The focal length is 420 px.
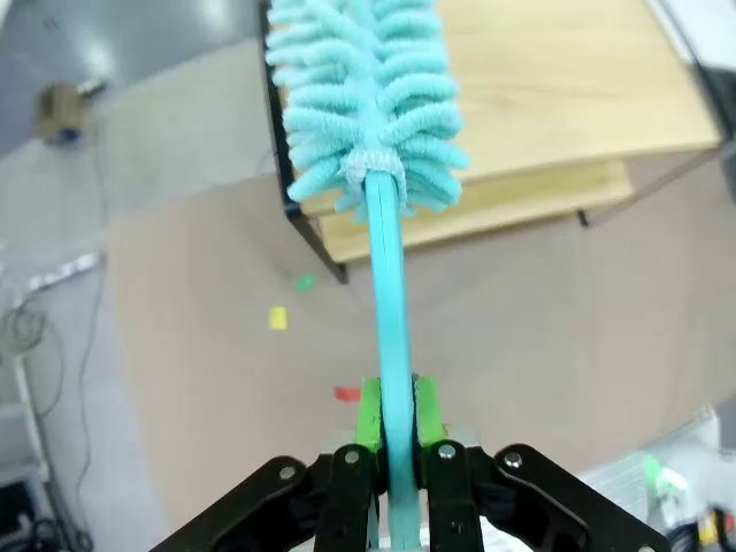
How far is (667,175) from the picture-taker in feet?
2.063

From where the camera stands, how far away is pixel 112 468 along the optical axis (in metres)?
1.404

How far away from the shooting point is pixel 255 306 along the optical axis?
2.012ft

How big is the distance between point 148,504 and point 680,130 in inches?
76.45

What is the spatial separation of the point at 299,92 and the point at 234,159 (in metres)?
1.573

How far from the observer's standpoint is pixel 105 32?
1.654m

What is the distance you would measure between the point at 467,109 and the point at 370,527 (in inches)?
11.17

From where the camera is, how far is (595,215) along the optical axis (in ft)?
2.040

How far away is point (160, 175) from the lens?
1549mm

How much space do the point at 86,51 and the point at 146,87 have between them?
620 millimetres

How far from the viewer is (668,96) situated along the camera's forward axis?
28.5cm

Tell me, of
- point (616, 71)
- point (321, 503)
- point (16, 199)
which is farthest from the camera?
point (16, 199)

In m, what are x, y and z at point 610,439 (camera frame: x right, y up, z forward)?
(0.392, -0.260, 0.578)

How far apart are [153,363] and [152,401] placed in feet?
0.207

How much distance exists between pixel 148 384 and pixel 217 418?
13.3cm

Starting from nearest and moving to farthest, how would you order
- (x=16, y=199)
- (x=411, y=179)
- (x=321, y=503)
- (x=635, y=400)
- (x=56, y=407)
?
(x=321, y=503)
(x=411, y=179)
(x=635, y=400)
(x=56, y=407)
(x=16, y=199)

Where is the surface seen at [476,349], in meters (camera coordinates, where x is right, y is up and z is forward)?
(0.154, -0.099, 0.601)

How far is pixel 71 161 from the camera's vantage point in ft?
5.188

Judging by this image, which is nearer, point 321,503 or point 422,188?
point 321,503

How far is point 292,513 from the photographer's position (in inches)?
3.73

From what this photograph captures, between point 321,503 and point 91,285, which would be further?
point 91,285

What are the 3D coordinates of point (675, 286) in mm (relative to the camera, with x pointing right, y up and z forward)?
(538, -8, 605)
